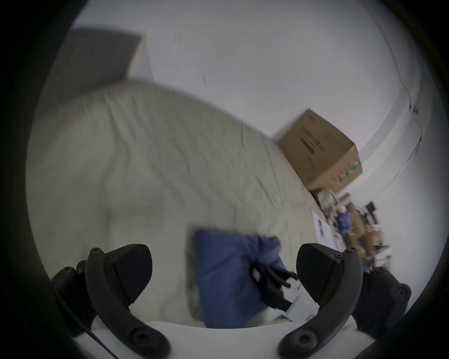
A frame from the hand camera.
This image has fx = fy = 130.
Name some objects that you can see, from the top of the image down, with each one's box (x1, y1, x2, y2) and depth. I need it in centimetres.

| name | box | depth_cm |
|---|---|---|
| cardboard box | [280, 110, 362, 194] | 78.7 |
| white paper sheet | [312, 211, 346, 251] | 58.2 |

